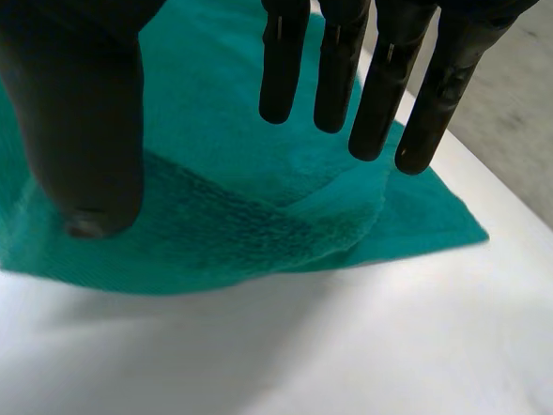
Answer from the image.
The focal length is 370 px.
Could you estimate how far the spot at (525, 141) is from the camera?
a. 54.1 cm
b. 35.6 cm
a
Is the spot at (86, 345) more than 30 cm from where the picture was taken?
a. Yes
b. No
b
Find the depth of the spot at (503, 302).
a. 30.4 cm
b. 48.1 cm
a
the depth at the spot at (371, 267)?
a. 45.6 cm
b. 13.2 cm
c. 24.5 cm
c
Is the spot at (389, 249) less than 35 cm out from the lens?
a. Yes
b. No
a
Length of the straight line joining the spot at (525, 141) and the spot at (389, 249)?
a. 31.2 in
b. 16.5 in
b
